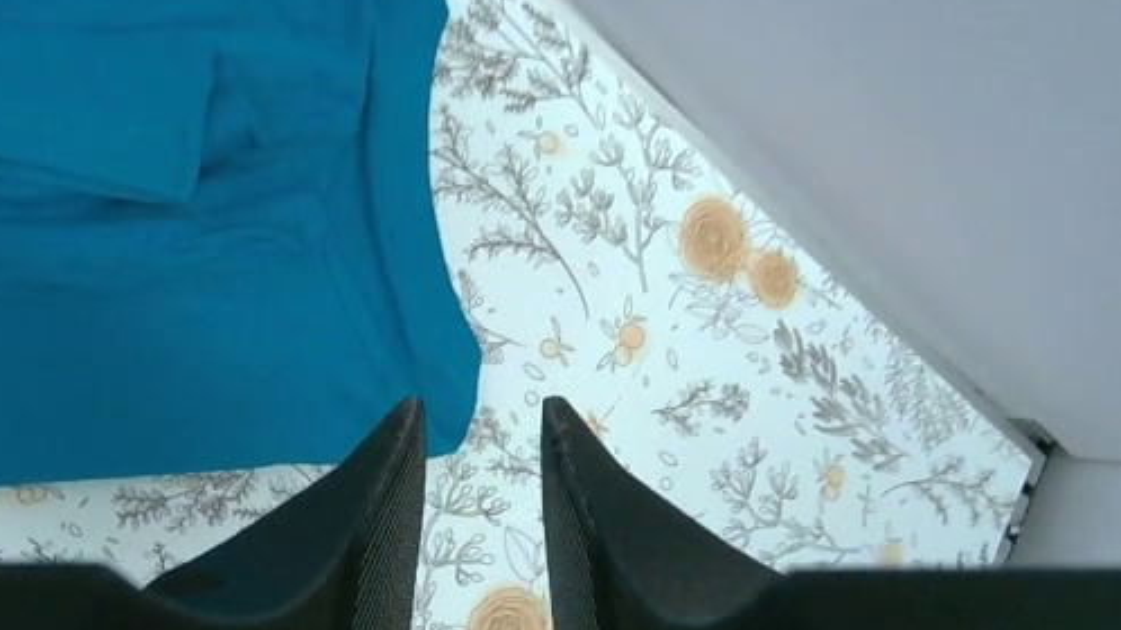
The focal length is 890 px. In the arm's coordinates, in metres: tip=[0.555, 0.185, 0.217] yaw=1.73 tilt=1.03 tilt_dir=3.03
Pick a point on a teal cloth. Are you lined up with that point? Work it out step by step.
Teal cloth: at (100, 203)
Where the gripper would land if lowered vertically: (270, 402)
Gap right in the picture ≈ -0.061 m
Gap up in the picture ≈ 0.069 m
Picture right, in the arm's axes = (cos(yaw), sin(yaw)) = (cos(1.73), sin(1.73)) = (-0.159, 0.987)
Picture up, in the arm's axes = (-sin(yaw), cos(yaw)) = (-0.987, -0.159)
Move = gap right × picture right + gap up × picture up = -0.061 × (-0.159, 0.987) + 0.069 × (-0.987, -0.159) = (-0.058, -0.071) m
Target = tip + move = (0.555, 0.185) + (-0.058, -0.071) = (0.497, 0.114) m
Distance to move = √((-0.058)² + (-0.071)²) = 0.092 m
Lined up (within 0.02 m)? 0.092 ≥ 0.02, so no
